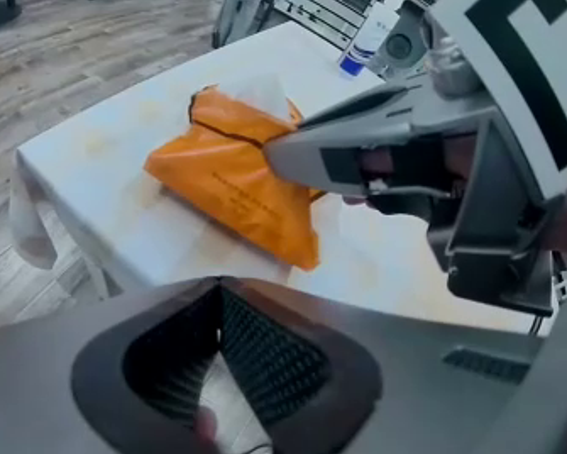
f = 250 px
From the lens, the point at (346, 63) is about 20 in away.
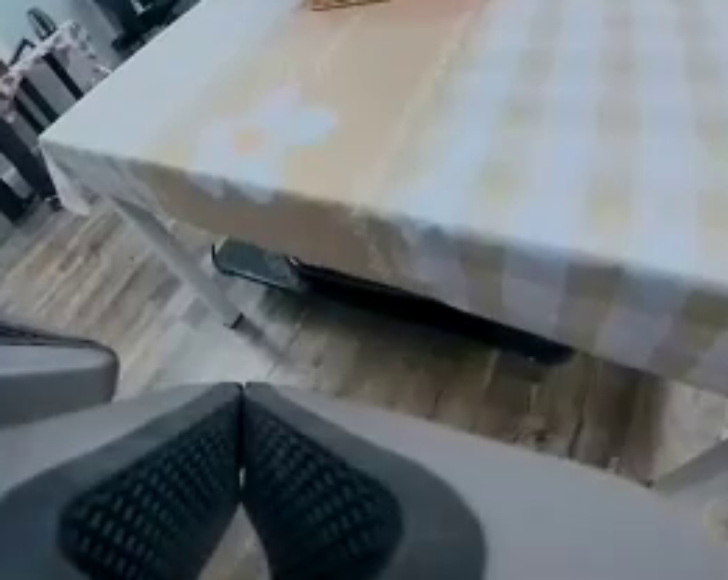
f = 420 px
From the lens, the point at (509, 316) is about 13 in away.
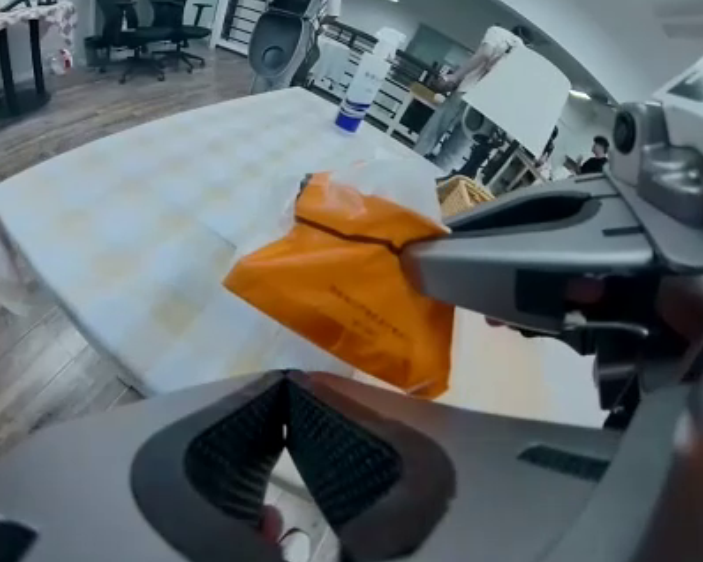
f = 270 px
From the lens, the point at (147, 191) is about 9 in away.
